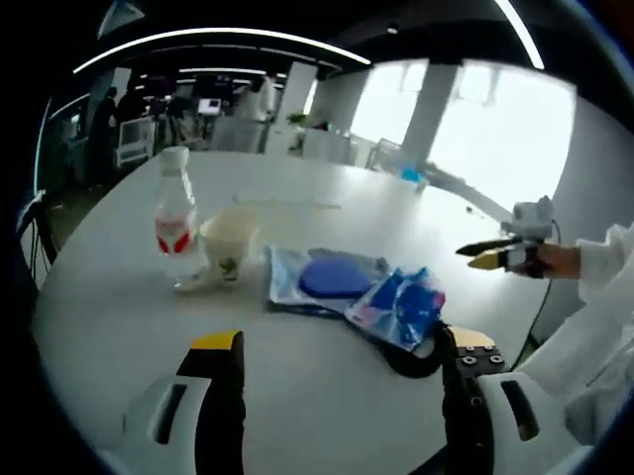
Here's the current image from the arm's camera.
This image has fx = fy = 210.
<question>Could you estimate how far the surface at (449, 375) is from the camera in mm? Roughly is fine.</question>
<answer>72 mm.</answer>
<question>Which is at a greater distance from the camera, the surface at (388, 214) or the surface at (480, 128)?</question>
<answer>The surface at (480, 128).</answer>
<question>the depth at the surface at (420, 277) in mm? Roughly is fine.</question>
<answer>298 mm.</answer>
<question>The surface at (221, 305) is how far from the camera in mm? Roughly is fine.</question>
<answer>227 mm.</answer>
